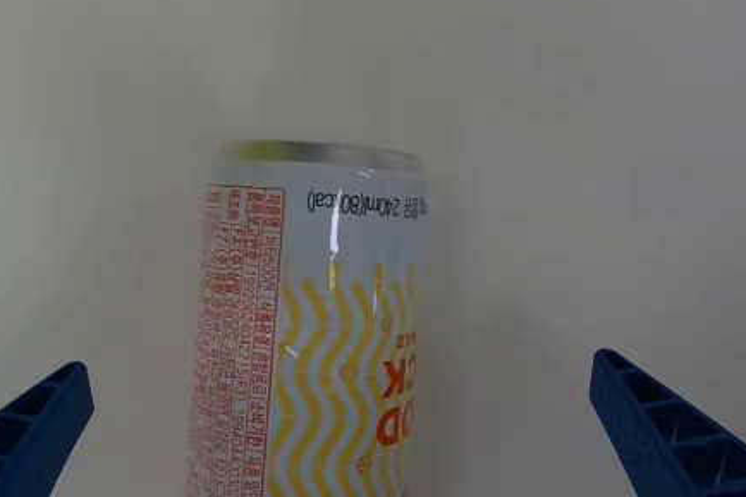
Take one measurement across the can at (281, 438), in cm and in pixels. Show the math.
Real size ≈ 4.8 cm
Opposite edges: (189, 432), (405, 448)
Apparent size = √((405 − 189)² + (448 − 432)²) = 217 px
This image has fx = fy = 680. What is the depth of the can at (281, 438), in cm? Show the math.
Distance = focal length × real size ÷ apparent size = 680 × 4.8 ÷ 217 = 15.0 cm
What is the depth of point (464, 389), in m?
0.18
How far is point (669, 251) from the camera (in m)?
0.18
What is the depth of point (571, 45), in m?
0.18
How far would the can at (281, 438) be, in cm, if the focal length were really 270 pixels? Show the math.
Distance = focal length × real size ÷ apparent size = 270 × 4.8 ÷ 217 = 6.0 cm
